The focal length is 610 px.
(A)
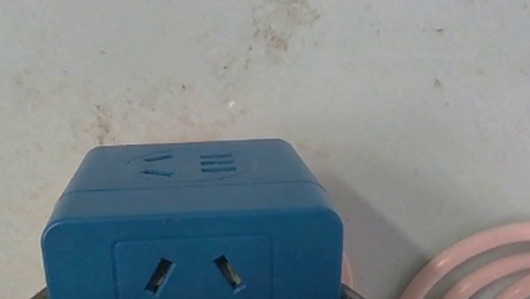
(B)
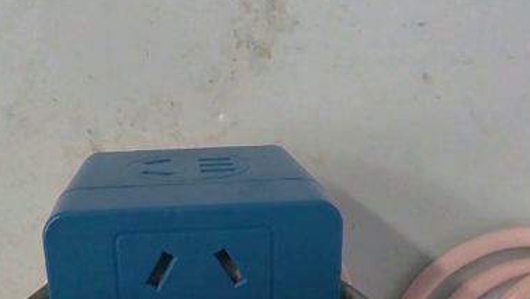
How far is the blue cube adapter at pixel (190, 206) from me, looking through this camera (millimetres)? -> ~113 mm
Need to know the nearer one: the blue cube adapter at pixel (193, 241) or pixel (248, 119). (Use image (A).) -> the blue cube adapter at pixel (193, 241)
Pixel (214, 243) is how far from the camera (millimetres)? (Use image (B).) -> ~114 mm
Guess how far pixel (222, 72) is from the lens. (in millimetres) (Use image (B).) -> ~197 mm
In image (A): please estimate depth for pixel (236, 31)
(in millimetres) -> ~193 mm
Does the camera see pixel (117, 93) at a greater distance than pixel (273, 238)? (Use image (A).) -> yep
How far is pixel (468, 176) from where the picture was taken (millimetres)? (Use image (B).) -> ~217 mm
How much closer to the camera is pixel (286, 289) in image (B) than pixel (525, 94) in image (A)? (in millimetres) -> 96 mm
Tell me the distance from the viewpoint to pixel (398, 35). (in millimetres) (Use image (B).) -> ~203 mm
